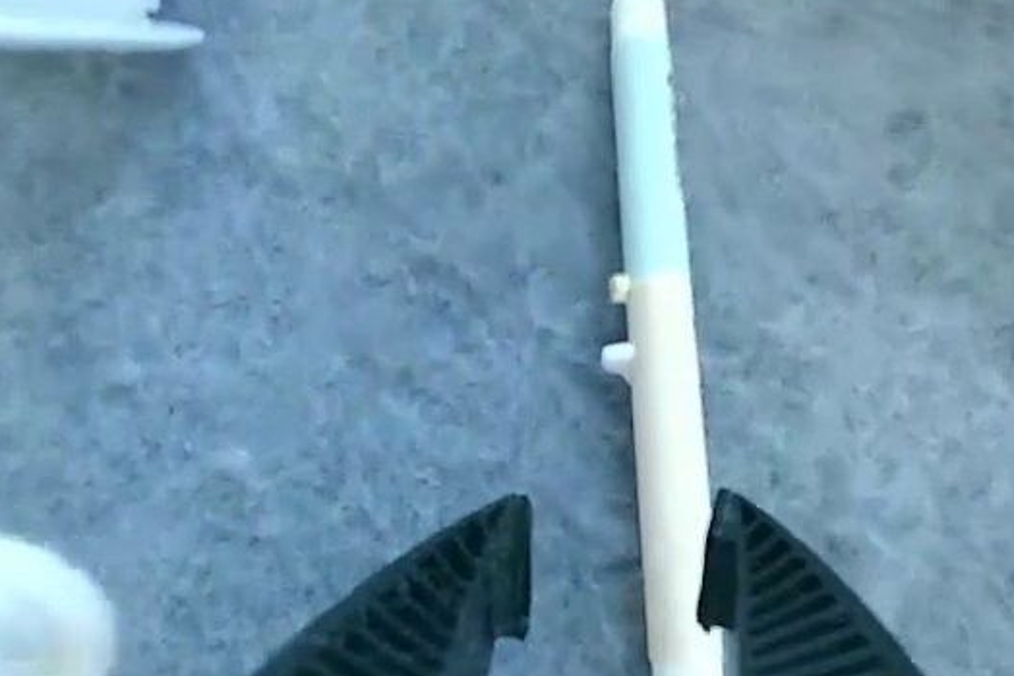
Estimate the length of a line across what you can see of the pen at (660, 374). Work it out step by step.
Actual size ≈ 1.4 cm
Edges: (623, 377), (700, 371)
Apparent size = √((700 - 623)² + (377 - 371)²) = 77 px
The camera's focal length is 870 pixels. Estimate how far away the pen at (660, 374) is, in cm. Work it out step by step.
Distance = focal length × actual size / apparent size = 870 × 1.4 / 77 = 15.8 cm
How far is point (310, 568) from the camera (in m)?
0.15
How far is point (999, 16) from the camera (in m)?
0.18
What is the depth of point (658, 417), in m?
0.15
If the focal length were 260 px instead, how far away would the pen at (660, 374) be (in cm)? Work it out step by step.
Distance = focal length × actual size / apparent size = 260 × 1.4 / 77 = 4.7 cm
